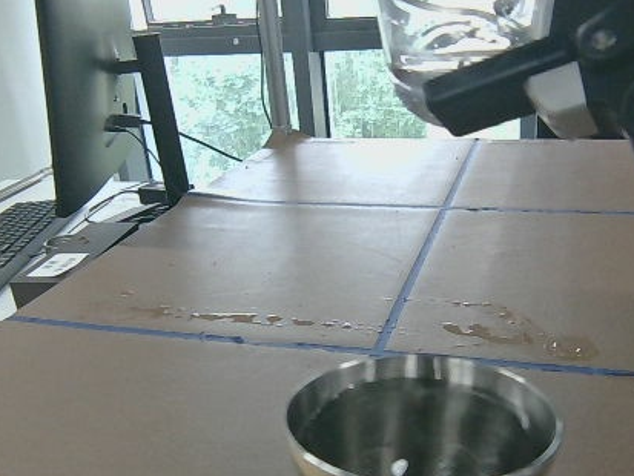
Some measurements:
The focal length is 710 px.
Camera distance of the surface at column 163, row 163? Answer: 46.9 in
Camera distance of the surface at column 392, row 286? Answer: 29.9 in
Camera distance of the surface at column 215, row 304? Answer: 29.6 in
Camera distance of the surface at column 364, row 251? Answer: 33.9 in
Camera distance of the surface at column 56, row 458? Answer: 20.7 in
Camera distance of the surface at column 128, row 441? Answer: 21.2 in
